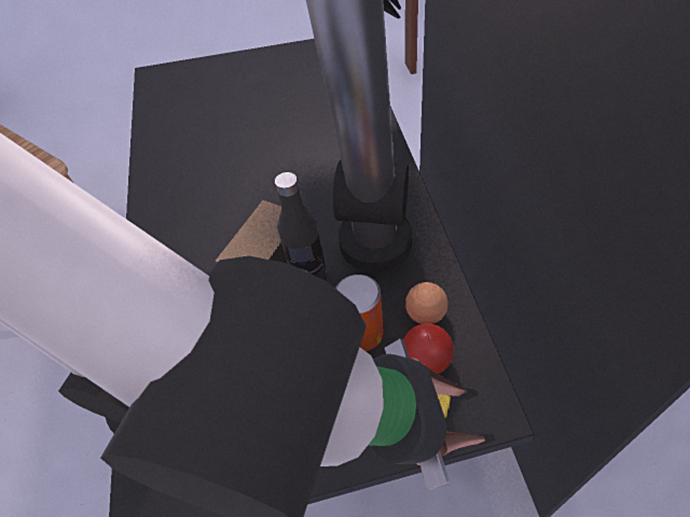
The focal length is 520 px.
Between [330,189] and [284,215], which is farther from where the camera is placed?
[330,189]

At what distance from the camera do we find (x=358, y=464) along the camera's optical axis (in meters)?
0.708

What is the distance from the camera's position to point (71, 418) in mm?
1667

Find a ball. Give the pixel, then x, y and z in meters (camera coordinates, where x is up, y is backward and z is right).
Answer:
(426,303), at (-0.068, -0.781, 0.124)

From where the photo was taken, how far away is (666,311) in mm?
652

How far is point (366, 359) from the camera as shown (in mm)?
318

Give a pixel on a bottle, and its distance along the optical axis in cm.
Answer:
(299, 228), 77.1 cm

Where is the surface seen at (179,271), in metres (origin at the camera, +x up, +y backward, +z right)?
(-0.007, -0.273, -0.084)

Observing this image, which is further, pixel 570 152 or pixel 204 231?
pixel 204 231

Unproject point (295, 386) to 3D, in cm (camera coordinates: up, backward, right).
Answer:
(-6.0, -24.7, -2.3)

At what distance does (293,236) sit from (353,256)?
5.62 inches

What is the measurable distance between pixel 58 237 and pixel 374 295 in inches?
19.80

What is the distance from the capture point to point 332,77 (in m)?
0.566

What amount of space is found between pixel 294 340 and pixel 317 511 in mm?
1344

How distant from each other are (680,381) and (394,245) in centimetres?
46.7

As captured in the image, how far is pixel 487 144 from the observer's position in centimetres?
114.6

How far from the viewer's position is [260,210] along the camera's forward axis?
94.5 centimetres

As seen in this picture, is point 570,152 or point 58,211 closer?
point 58,211

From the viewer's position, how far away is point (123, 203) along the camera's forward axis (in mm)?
2226
